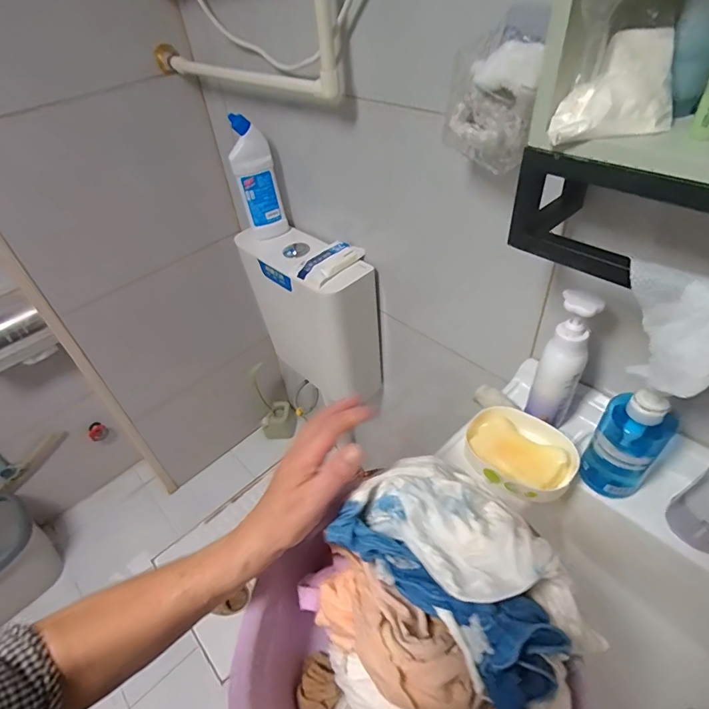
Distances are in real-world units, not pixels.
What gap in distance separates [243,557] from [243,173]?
2.566ft

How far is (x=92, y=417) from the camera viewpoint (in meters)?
1.50

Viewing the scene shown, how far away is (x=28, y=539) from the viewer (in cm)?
138.6

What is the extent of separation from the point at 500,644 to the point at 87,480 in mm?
1711

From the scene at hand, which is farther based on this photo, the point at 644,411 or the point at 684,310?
the point at 644,411

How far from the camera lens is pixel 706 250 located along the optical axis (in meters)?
0.56

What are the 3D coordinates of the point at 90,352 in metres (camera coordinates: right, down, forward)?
(-0.806, -0.005, 1.343)

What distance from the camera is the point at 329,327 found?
937 mm

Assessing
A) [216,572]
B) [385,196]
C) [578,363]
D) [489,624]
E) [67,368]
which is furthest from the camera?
[67,368]

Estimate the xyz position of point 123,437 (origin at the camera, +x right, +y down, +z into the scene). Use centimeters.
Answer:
(-84.5, 30.4, 161.1)

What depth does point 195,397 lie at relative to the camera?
1.61 metres

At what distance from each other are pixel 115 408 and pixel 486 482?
4.536ft

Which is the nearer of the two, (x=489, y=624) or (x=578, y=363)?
(x=489, y=624)

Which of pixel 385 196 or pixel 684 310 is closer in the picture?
pixel 684 310

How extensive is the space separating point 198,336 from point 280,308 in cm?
65.7

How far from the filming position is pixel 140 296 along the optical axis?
125.5 centimetres

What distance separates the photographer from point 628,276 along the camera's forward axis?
1.277ft

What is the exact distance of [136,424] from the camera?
1.59 meters

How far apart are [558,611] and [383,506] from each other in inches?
5.77

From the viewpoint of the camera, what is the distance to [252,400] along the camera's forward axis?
166.9 cm

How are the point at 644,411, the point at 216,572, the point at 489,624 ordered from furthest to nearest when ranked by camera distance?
the point at 644,411 → the point at 216,572 → the point at 489,624

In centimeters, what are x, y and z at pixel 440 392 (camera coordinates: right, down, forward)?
(35.1, 15.6, 179.0)

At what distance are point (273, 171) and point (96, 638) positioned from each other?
2.751 ft
